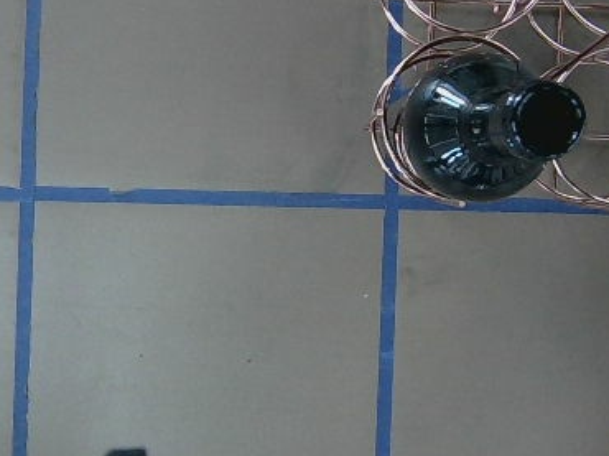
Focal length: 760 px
- How far from the camera would you say the surface at column 575, row 325 is in centimeters?
- 51.4 centimeters
- Need depth of the surface at column 9, row 145 from the camera. [centimeters]
- 51.1 centimeters
- Estimate the distance that separates the surface at column 255, row 280 and the surface at column 344, row 150. [centimeters]
- 10.6 centimeters
- How far back from the lens is the surface at column 326, row 336 in centimeters?
- 51.8 centimeters
- Would the surface at column 255, row 280 be more than 100 centimeters from the camera in this shot? (yes/no)
- no
